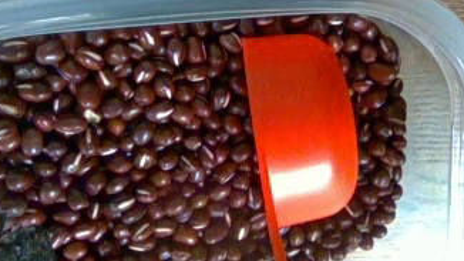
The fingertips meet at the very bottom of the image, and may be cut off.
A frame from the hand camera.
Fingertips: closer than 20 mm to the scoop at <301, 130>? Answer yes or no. No
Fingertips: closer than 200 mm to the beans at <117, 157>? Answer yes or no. Yes
